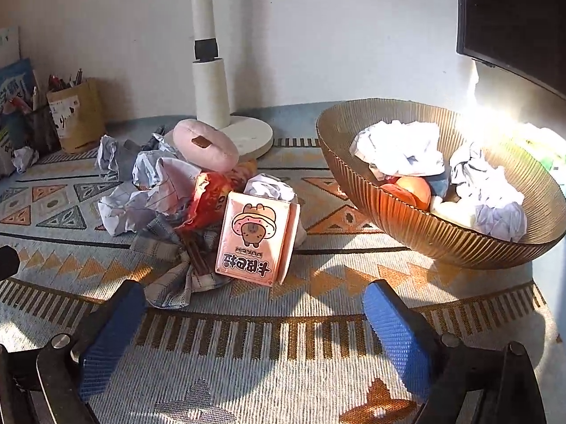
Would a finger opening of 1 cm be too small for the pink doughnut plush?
Yes
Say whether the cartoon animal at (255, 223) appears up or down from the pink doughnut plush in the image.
down
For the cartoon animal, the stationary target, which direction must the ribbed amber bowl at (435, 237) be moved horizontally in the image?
left
